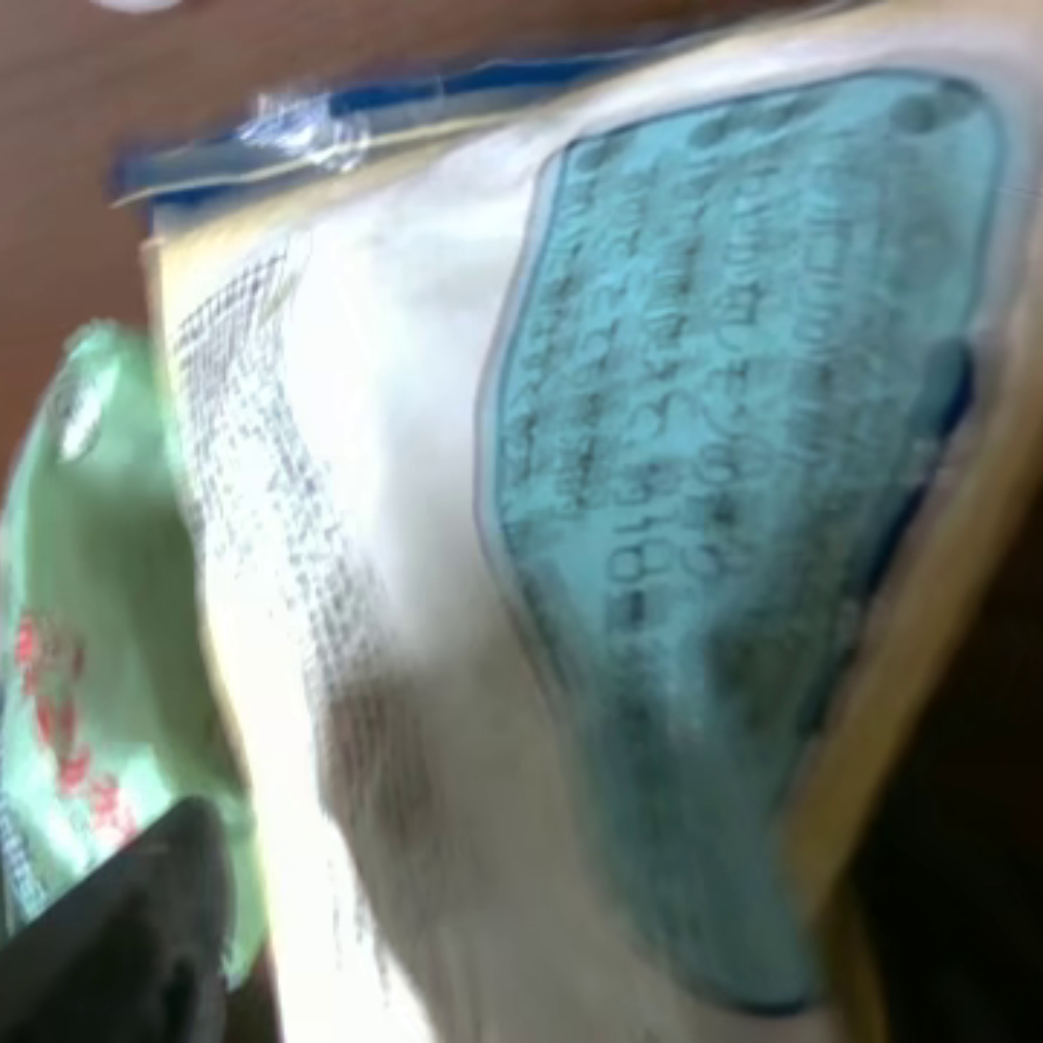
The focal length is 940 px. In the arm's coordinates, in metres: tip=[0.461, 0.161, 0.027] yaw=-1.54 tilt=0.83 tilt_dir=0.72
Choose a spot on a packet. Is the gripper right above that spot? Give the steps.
Packet: pixel (630, 366)
Where the gripper would land: (508, 862)
Gap right in the image ≈ 0.015 m
Gap up in the image ≈ 0.049 m
Image right, in the arm's axes = (cos(yaw), sin(yaw)) = (cos(-1.54), sin(-1.54)) = (0.031, -1.000)
Image up, in the arm's axes = (-sin(yaw), cos(yaw)) = (1.000, 0.031)
Move = gap right × image right + gap up × image up = 0.015 × (0.031, -1.000) + 0.049 × (1.000, 0.031) = (0.049, -0.013) m
Goal = tip + move = (0.461, 0.161) + (0.049, -0.013) = (0.510, 0.148) m
Distance to move = √(0.049² + (-0.013)²) = 0.051 m
Lined up (within 0.02 m)? 0.051 ≥ 0.02, so no
